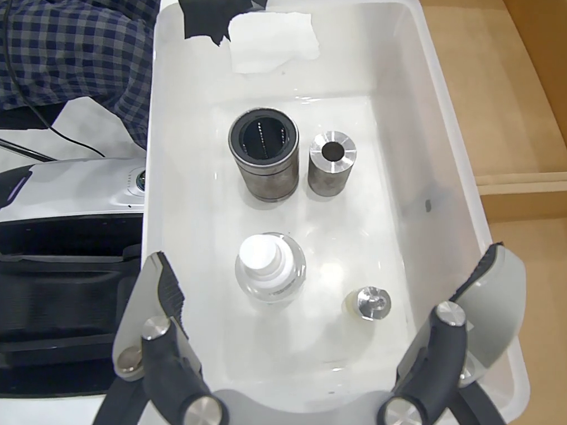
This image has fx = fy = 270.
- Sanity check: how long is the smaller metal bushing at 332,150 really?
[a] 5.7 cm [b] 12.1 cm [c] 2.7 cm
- [a] 5.7 cm
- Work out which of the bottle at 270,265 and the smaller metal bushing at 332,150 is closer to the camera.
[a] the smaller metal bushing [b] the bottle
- [b] the bottle
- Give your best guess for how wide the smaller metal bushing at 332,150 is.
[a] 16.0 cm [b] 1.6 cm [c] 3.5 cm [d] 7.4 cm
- [c] 3.5 cm
